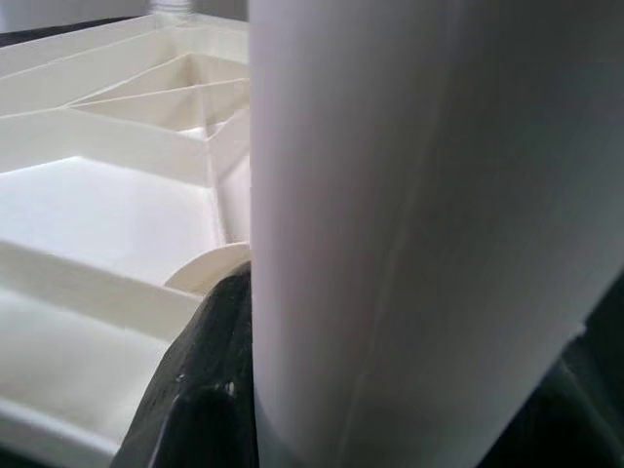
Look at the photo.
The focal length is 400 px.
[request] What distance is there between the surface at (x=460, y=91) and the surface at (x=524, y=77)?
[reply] about 0.6 cm
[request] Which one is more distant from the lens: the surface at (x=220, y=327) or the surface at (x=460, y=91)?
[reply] the surface at (x=220, y=327)
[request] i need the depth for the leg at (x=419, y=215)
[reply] about 4.9 cm
